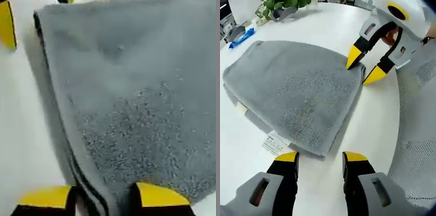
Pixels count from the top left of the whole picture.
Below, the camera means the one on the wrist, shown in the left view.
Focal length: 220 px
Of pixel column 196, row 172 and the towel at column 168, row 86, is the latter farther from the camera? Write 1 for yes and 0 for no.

1

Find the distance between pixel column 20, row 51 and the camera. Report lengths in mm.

approx. 165 millimetres

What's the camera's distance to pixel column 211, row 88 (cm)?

approx. 15.9 centimetres

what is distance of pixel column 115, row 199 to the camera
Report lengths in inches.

approx. 4.7 inches

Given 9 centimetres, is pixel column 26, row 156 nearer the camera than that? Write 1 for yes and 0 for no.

0

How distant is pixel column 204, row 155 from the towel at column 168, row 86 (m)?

approx. 0.056 metres

